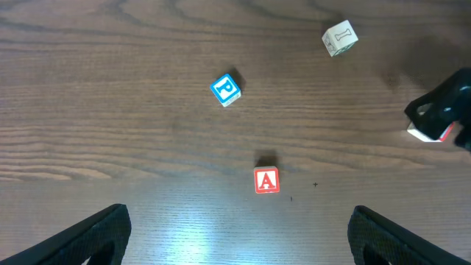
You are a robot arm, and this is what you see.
In the camera view, which way is the cube at pixel (266, 173) from the block at pixel (339, 37): left or right?
Answer:
left
In terms of width, is the cube at pixel (266, 173) smaller than 6 centimeters? Write 1 for yes and 0 for no.
Answer:
1
To put the block at pixel (339, 37) at the cube at pixel (266, 173), which way in the frame must it move? Answer with up or down.
Answer:
down
